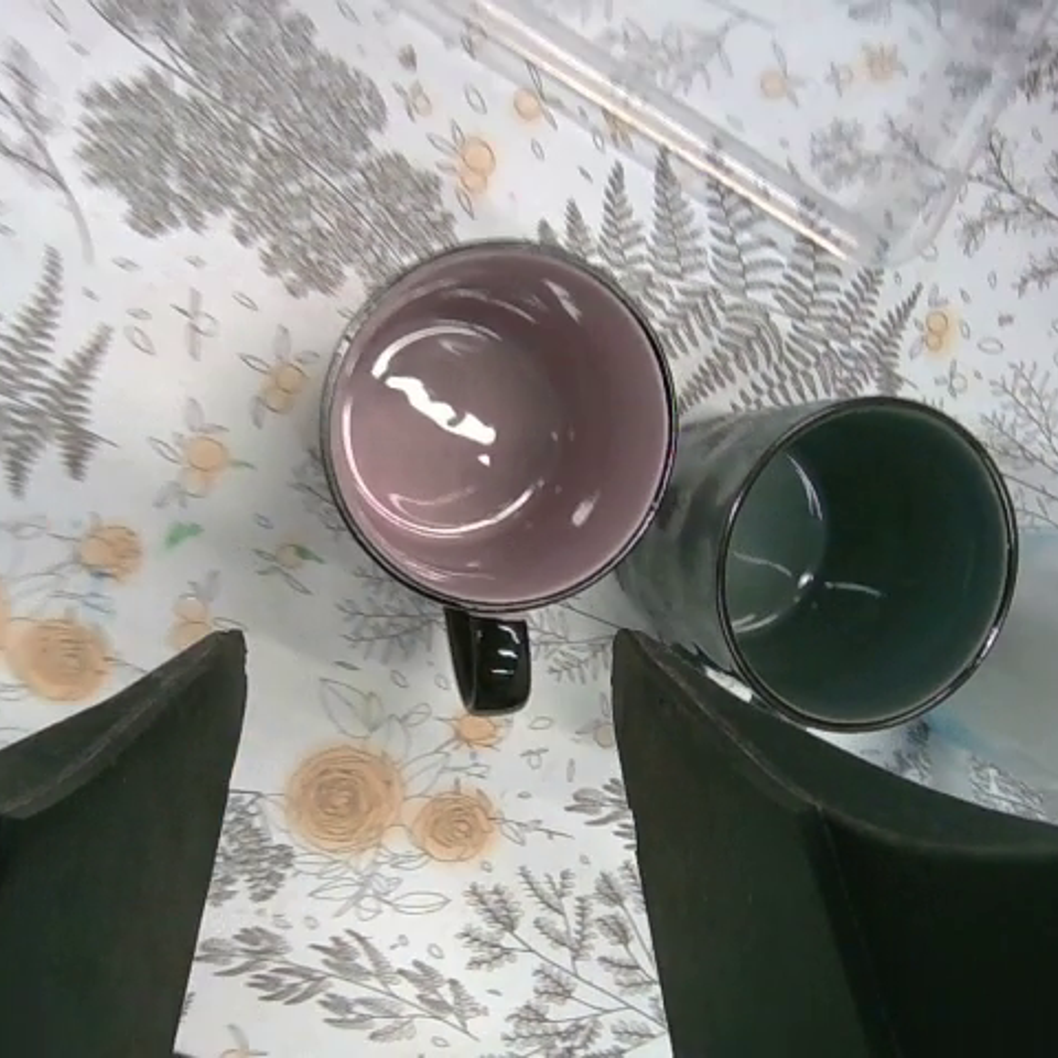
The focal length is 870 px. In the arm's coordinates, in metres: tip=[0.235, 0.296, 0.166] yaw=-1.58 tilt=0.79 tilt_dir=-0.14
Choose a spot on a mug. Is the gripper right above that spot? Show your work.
Mug: pixel (501, 395)
Going straight down, the gripper lands at: (396, 595)
Error right in the picture ≈ 0.041 m
Error up in the picture ≈ 0.054 m
Picture right, in the arm's axes = (cos(yaw), sin(yaw)) = (cos(-1.58), sin(-1.58)) = (-0.009, -1.000)
Picture up, in the arm's axes = (-sin(yaw), cos(yaw)) = (1.000, -0.009)
Move = error right × picture right + error up × picture up = 0.041 × (-0.009, -1.000) + 0.054 × (1.000, -0.009) = (0.054, -0.041) m
New position = tip + move = (0.235, 0.296) + (0.054, -0.041) = (0.289, 0.255) m
Distance to move = √(0.054² + (-0.041)²) = 0.068 m
Lined up (within 0.02 m)? 0.068 ≥ 0.02, so no
